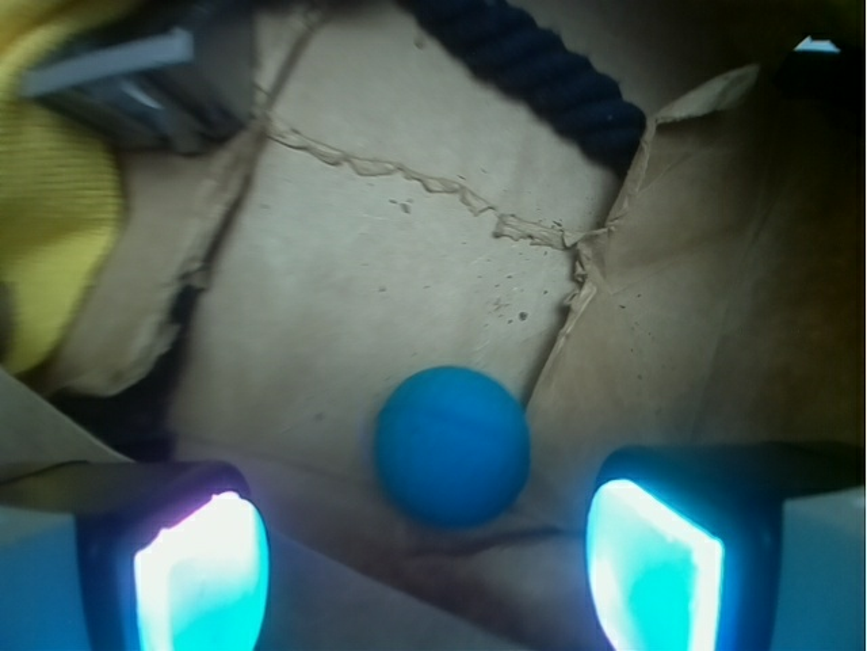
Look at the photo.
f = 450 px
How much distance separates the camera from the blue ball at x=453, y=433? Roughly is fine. Roughly 0.10 meters
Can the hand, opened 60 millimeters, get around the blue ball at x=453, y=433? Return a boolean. True
